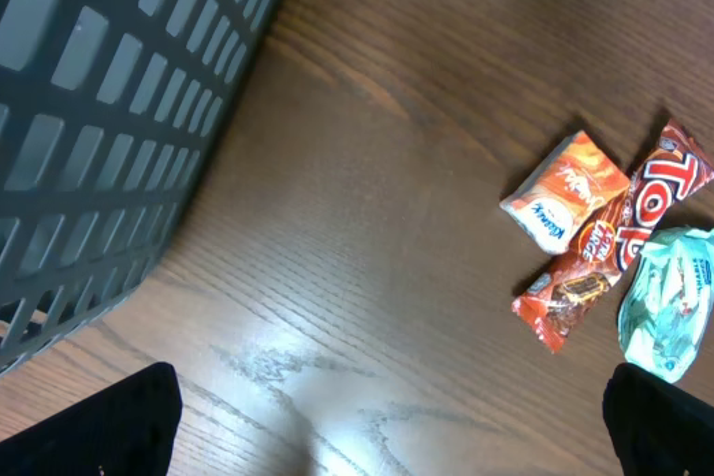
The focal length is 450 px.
[request] How do I reposition the tool tip sideways and up or down so it's aimed at the grey basket at pixel <100, 66> (centimetres)? Leave out the unit. Use signs: + is right and up.
[reply] [-10, 6]
[request] The gripper must shift which way to line up with the packet at pixel <576, 181>, left or right?
[reply] right
[request] What's the remaining forward stroke to the grey basket at pixel <100, 66> (centimetres)? Leave out the unit.
[reply] 9
